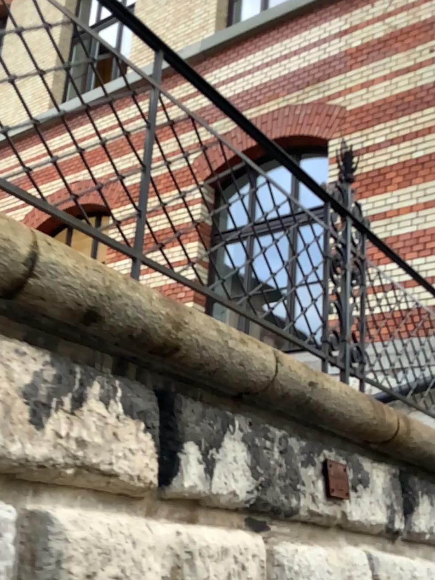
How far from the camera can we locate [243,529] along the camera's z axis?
2454 millimetres

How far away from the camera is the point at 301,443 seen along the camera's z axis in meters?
2.91

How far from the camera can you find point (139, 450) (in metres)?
2.09

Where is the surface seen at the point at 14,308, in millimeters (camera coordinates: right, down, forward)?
(-518, 48, 1845)

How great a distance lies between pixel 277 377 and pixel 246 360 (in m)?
0.22

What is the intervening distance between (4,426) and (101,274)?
48 cm

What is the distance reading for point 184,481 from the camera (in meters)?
2.25

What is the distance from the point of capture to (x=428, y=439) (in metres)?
3.74

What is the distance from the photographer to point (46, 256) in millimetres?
1784

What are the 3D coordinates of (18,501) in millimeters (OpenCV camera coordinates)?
(-492, 524, 1766)

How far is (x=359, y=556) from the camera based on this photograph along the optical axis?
3.04 meters

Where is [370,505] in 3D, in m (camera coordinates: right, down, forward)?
(0.70, 0.99, 3.33)

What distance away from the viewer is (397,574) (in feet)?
10.9

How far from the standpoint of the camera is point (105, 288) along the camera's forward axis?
1940 millimetres
